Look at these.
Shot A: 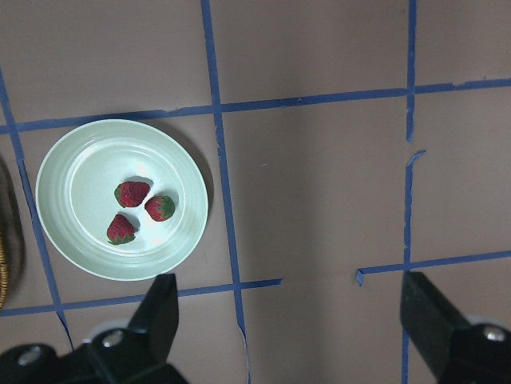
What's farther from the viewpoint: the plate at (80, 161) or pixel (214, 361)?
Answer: pixel (214, 361)
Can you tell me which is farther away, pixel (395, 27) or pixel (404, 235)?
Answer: pixel (404, 235)
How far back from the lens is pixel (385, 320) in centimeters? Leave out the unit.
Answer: 54.7
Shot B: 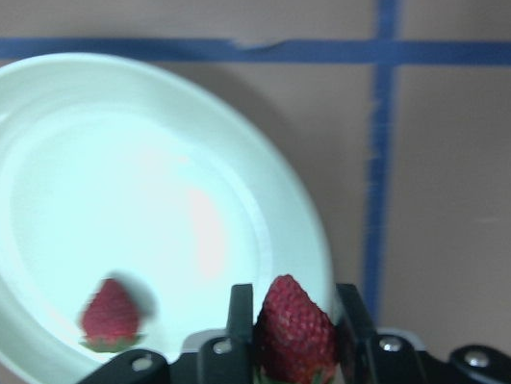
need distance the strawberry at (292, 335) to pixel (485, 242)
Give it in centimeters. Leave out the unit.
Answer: 12.8
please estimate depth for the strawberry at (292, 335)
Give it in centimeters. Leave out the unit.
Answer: 13.4
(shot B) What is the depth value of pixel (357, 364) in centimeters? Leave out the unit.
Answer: 11.7
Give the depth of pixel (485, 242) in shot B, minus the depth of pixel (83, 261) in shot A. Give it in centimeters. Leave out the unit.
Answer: -24.8
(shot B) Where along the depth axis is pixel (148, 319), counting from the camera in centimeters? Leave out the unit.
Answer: 25.1
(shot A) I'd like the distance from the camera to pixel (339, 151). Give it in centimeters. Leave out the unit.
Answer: 47.1
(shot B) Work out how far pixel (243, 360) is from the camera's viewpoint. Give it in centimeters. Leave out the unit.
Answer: 10.5
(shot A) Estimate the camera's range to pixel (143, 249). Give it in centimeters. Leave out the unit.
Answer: 47.5
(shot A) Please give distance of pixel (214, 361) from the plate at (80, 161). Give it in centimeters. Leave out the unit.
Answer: 33.1
